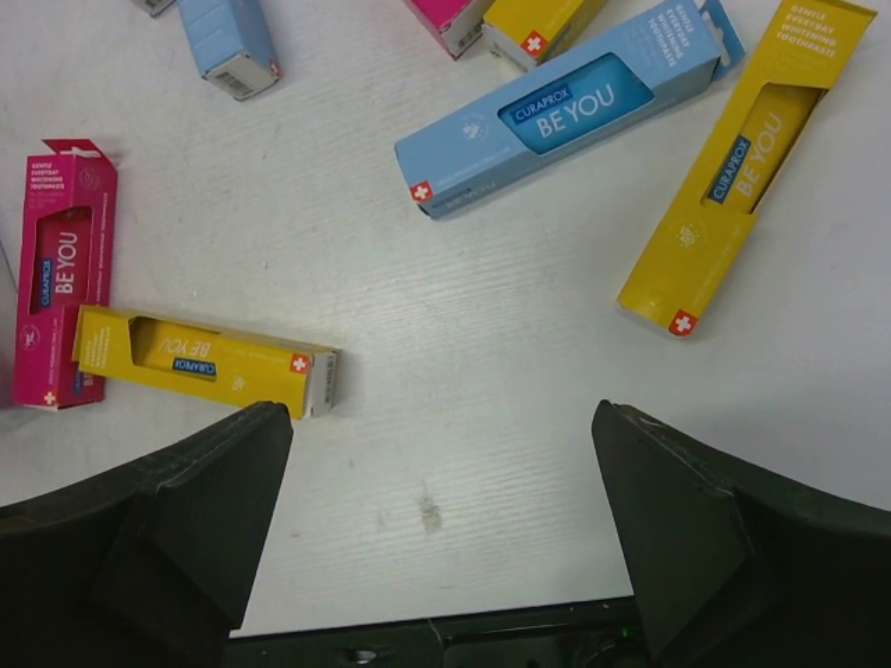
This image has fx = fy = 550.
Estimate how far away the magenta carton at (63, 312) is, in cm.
35.3
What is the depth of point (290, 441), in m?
0.152
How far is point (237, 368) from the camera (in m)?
0.304
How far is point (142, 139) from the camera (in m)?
0.365
